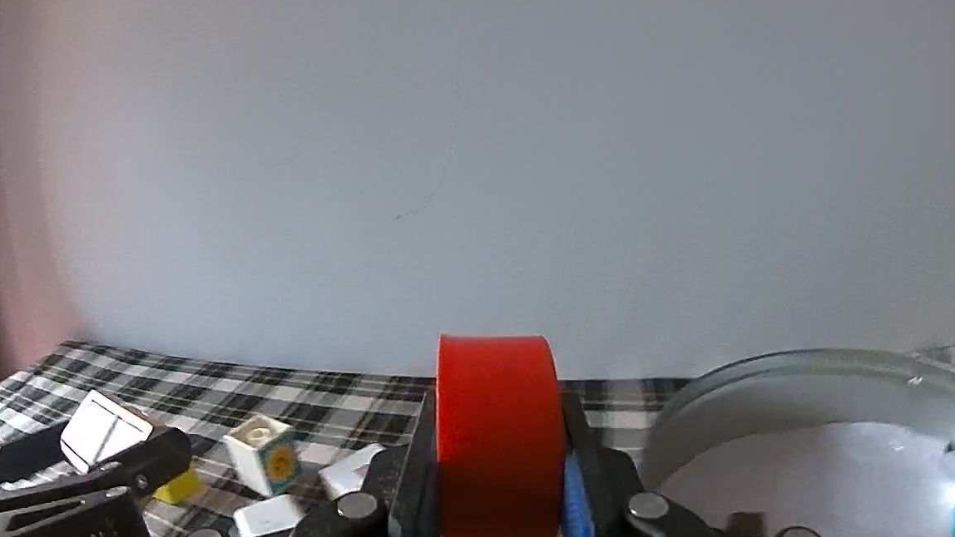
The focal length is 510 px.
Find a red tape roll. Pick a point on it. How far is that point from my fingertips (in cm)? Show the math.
Where the fingertips would meet: pixel (500, 416), depth ≈ 12.9 cm
Red tape roll: pixel (497, 395), depth ≈ 9.7 cm
Forward = object depth − fingertip depth = 9.7 − 12.9 = -3.2 cm
Right of the fingertips ≈ -0.1 cm
Down from the fingertips ≈ -1.3 cm
Straight-line distance = √(forward² + right² + down²) = √((-3.2)² + (-0.1)² + (-1.3)²) = 3.5 cm
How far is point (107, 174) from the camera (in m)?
0.444
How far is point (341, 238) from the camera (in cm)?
41.2
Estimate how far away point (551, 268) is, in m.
0.389
